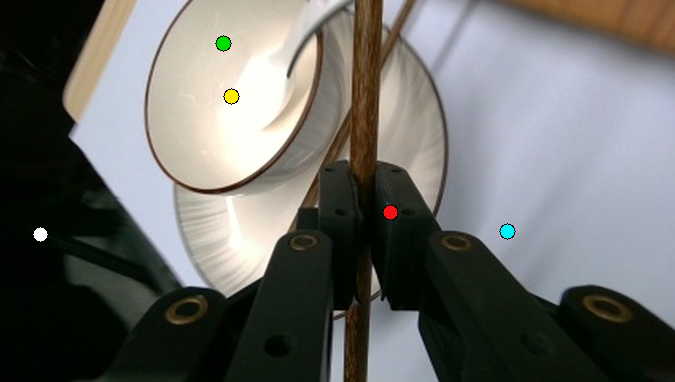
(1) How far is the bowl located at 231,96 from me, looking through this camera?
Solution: 21.5 centimeters
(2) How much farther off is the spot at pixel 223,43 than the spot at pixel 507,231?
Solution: 3.5 centimeters
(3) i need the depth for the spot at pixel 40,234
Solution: 108.6 centimeters
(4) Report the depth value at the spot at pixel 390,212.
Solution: 8.0 centimeters
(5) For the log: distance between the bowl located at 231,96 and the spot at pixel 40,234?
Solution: 125.1 centimeters
